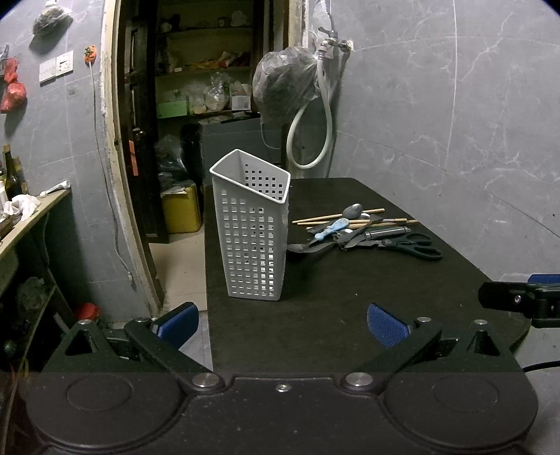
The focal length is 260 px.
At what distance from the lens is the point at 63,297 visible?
2.848ft

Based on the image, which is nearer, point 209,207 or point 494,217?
point 494,217

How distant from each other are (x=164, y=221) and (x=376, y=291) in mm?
1780

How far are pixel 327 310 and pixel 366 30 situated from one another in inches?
31.73

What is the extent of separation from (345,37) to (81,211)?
1.23 meters

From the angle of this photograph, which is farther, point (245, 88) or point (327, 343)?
point (245, 88)

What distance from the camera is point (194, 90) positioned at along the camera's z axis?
71.12 inches

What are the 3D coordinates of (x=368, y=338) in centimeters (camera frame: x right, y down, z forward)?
(10.3, 11.7, 29.1)

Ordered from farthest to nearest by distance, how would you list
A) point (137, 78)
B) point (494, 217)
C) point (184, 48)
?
1. point (184, 48)
2. point (137, 78)
3. point (494, 217)

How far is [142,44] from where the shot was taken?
3.699ft

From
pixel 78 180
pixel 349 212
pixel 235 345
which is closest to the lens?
pixel 235 345

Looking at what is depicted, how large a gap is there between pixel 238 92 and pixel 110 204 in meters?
1.52

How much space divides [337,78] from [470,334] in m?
1.00

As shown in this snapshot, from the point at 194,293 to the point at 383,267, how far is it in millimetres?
1203

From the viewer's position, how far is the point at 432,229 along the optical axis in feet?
1.76

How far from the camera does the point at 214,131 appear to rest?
1.22 m

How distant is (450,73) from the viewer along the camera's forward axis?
14.63 inches

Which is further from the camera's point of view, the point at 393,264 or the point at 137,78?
the point at 137,78

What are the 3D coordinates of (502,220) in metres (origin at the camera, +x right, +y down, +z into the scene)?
(0.392, -0.039, 0.343)

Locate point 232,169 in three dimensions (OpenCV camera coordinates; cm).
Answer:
(-6.8, -9.9, 33.9)

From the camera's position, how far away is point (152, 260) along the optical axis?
1215 millimetres

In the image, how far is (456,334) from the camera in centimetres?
8.0

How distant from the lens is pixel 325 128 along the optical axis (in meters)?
0.92
